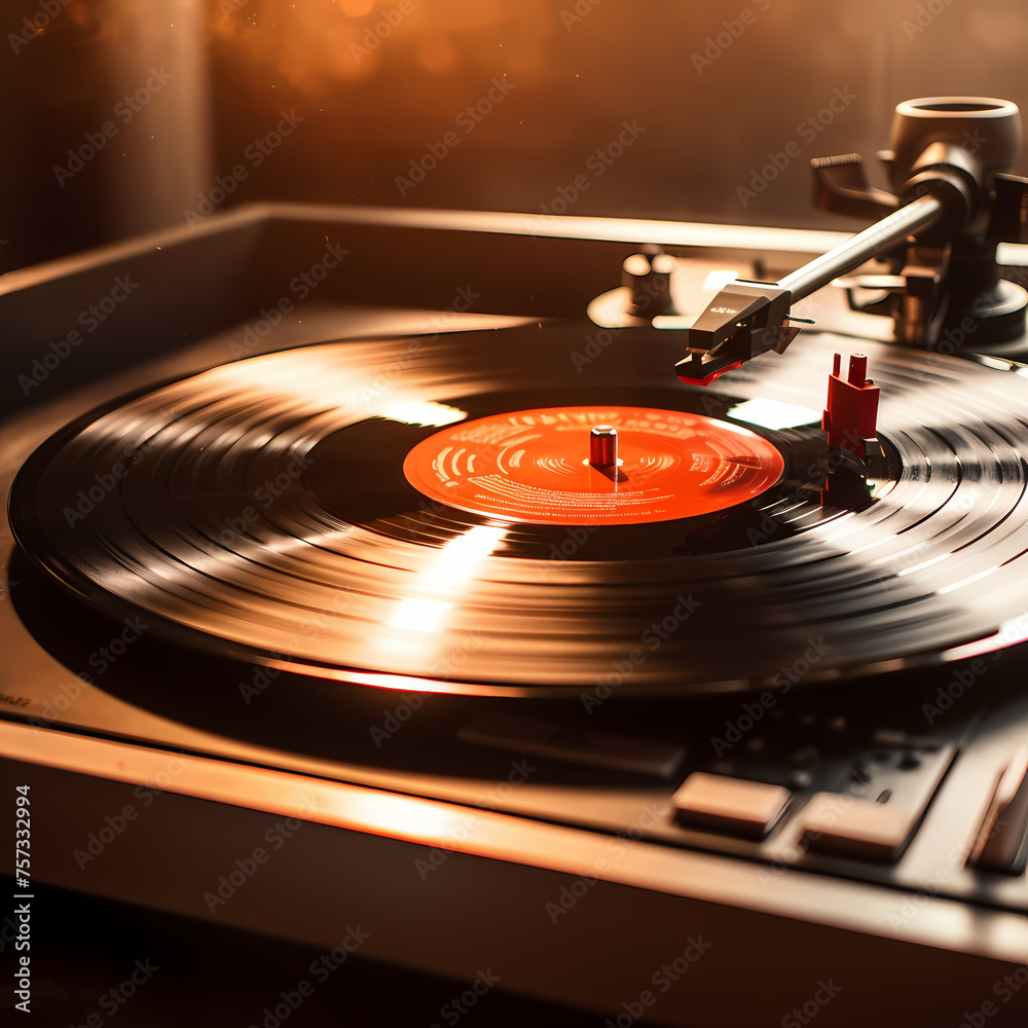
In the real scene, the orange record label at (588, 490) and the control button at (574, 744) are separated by 13.6 cm, point to point.
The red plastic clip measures 1.3 cm across.
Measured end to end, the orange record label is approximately 10.4 cm.
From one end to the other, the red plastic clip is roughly 2.6 cm.
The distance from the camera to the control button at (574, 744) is 37.4 cm.
